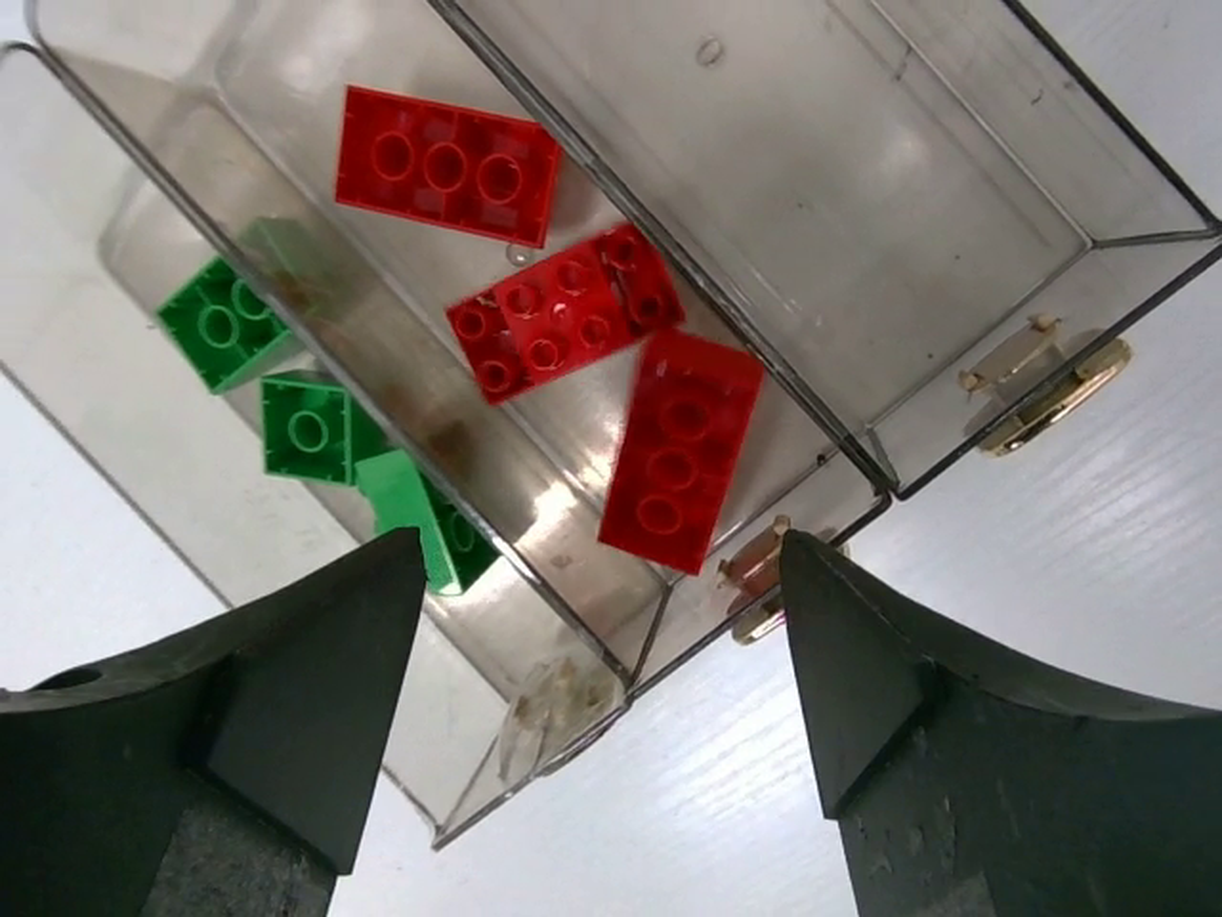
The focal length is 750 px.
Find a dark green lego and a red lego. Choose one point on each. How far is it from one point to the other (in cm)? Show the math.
Dark green lego: at (405, 501), depth: about 22.0 cm
Red lego: at (422, 161), depth: about 20.4 cm
Offset in the image plane: about 9.5 cm
Depth offset = 22.0 - 20.4 = 1.6 cm
Total distance = sqrt(offset in the image plane^2 + depth offset^2) = sqrt(9.5^2 + 1.6^2) = 9.6 cm
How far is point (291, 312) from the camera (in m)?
0.18
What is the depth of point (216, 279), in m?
0.23
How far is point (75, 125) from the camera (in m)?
0.22
